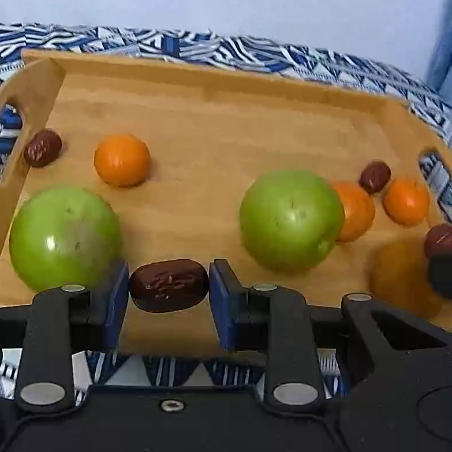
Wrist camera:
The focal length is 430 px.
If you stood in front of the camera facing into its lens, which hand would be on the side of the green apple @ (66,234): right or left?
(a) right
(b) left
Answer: a
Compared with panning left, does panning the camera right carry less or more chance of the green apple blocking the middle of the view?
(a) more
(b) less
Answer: b
